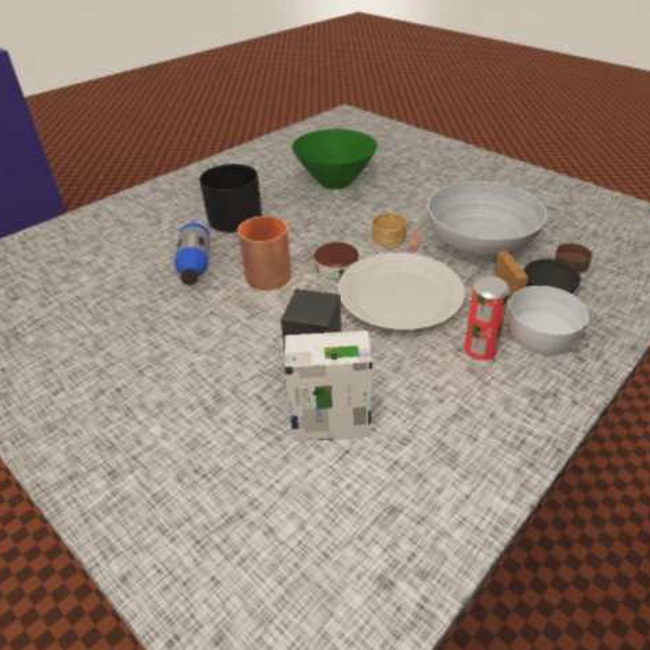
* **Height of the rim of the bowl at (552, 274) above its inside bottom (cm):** 2
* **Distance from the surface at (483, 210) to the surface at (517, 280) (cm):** 29
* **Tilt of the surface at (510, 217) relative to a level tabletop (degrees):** 46
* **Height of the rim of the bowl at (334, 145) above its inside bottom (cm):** 9
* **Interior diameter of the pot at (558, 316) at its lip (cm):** 12
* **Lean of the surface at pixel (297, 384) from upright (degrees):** 0
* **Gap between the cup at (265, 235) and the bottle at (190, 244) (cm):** 7
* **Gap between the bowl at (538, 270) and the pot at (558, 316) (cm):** 3
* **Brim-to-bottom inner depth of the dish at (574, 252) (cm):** 2
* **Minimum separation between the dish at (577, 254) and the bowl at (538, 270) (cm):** 2
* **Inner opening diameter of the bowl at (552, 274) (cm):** 9
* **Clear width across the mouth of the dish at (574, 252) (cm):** 6
